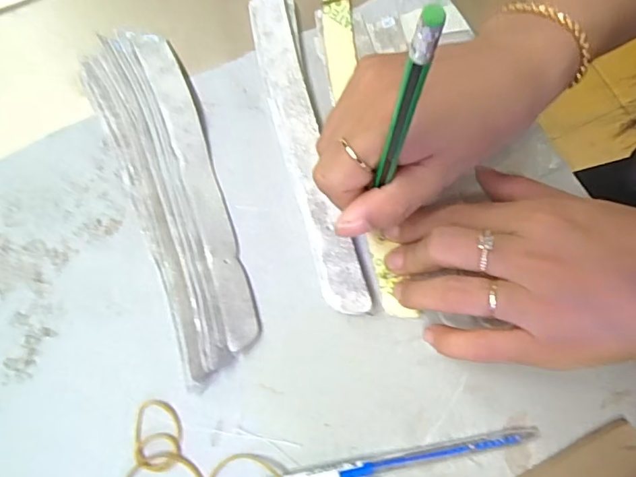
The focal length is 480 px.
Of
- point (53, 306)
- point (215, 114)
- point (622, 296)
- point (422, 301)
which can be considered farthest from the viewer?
point (215, 114)

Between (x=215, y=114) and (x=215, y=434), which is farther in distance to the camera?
(x=215, y=114)

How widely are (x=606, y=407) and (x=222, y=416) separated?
0.200 metres

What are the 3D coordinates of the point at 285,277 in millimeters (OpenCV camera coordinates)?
(-18, 22, 265)

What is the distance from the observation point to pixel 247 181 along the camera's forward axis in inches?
10.98

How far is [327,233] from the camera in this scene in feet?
0.838

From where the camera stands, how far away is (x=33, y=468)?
23.6 centimetres

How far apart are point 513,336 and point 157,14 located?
0.903ft

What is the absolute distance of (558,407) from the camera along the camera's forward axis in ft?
0.833

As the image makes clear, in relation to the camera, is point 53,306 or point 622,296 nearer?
point 622,296

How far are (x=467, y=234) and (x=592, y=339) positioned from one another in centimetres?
6.7

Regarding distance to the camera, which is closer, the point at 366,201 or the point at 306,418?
the point at 366,201

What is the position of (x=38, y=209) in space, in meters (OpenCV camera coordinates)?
(-0.155, -0.016, 0.269)

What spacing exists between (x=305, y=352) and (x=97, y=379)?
0.352ft

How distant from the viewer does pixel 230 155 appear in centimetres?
28.3

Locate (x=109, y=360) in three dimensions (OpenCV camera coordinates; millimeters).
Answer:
(-108, 63, 251)

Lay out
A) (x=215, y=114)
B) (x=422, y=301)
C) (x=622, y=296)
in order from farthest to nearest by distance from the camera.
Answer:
(x=215, y=114) → (x=422, y=301) → (x=622, y=296)

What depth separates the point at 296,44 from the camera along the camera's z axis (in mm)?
288

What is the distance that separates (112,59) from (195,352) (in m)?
0.178

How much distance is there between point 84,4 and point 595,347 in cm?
34.1

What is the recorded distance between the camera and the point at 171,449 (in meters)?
0.240

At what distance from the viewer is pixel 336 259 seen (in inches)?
9.93

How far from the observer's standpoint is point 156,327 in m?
0.257
